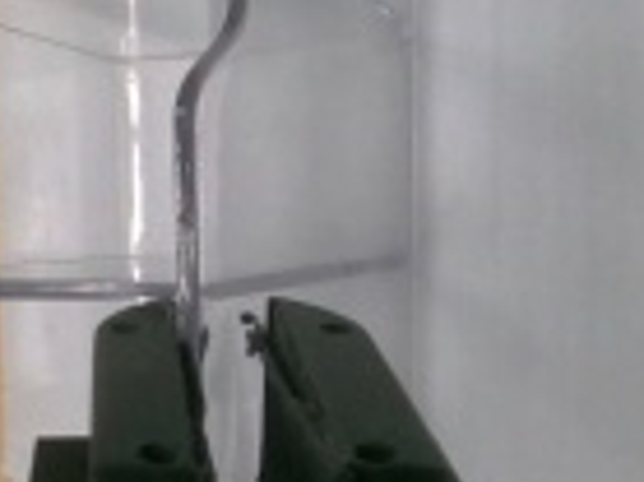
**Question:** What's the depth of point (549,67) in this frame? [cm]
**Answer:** 17.3 cm.

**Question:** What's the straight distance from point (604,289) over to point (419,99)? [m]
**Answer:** 0.048 m.

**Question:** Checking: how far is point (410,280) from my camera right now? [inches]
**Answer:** 7.5 in.

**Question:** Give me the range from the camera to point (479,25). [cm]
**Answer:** 18.1 cm.

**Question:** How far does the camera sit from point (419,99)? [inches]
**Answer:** 7.5 in.

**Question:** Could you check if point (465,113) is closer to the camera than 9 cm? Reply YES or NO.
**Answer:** NO.

